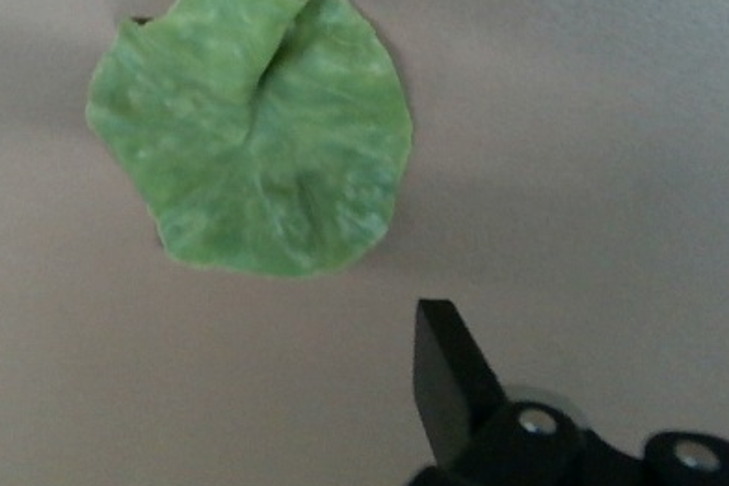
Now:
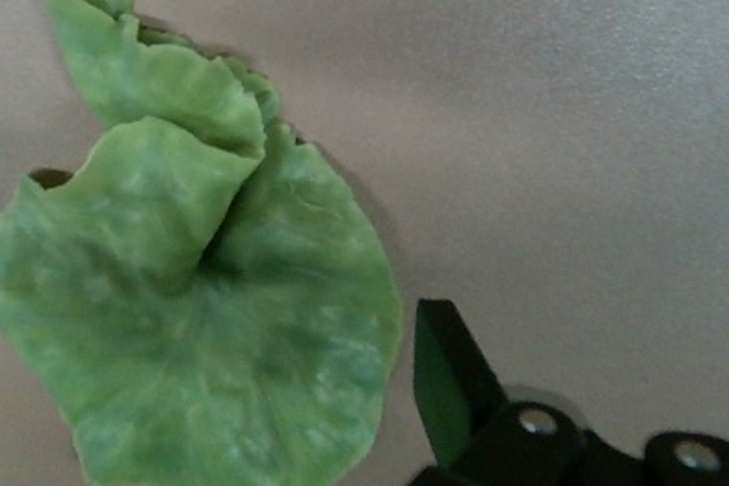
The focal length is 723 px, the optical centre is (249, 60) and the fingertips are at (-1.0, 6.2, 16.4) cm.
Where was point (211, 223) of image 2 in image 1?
[268, 51]
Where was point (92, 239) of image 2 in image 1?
[177, 65]
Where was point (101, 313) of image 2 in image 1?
[182, 126]
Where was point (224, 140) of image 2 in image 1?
out of view
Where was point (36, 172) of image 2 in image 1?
[133, 17]
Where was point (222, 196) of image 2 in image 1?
[276, 28]
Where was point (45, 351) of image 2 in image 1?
[139, 155]
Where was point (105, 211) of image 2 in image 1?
[188, 39]
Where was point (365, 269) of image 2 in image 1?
[384, 92]
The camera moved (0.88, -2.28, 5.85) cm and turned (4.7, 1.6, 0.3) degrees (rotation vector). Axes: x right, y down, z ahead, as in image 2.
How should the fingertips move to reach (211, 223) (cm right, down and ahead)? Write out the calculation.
In image 1: (268, 51)
Lens distortion: small
With the camera's turn undone = (268, 51) rotated by (-4.7, -1.6, -0.3) degrees = (248, 110)
Shift in y = 110 - 223 = -113 px
Pixels from centre = 110 - 60 = 50 px
Depth = (focal length * move down - pixels from centre * move ahead) / shift = (723 * (-2.28) - 50 * 5.85) / (-113) = (-1648.44 - 292.5) / (-113) = -1940.94 / (-113) = 17.2 cm
Right of the camera = (x - centre x) * depth / focal length = (211 - 249) * 17.2 / 723 = -0.9 cm
Down from the camera = (y - centre y) * depth / focal length = (223 - 60) * 17.2 / 723 = 3.9 cm
Offset = (right, down, depth) - fingertips = (-0.9, 3.9, 17.2) - (-1.0, 6.2, 16.4) = (0.1, -2.3, 0.8) cm
Is that point where the fingertips would close? no
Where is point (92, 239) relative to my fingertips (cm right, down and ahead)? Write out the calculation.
In image 1: (177, 65)
Lens distortion: small
With the camera's turn undone = (177, 65) rotated by (-4.7, -1.6, -0.3) degrees = (156, 125)
Shift in y = 125 - 239 = -114 px
Pixels from centre = 125 - 60 = 65 px
Depth = (focal length * move down - pixels from centre * move ahead) / shift = (723 * (-2.28) - 65 * 5.85) / (-114) = (-1648.44 - 380.25) / (-114) = -2028.69 / (-114) = 17.8 cm
Right of the camera = (x - centre x) * depth / focal length = (92 - 249) * 17.8 / 723 = -3.9 cm
Down from the camera = (y - centre y) * depth / focal length = (239 - 60) * 17.8 / 723 = 4.4 cm
Offset = (right, down, depth) - fingertips = (-3.9, 4.4, 17.8) - (-1.0, 6.2, 16.4) = (-2.9, -1.8, 1.4) cm
Is that point where the fingertips would close? no
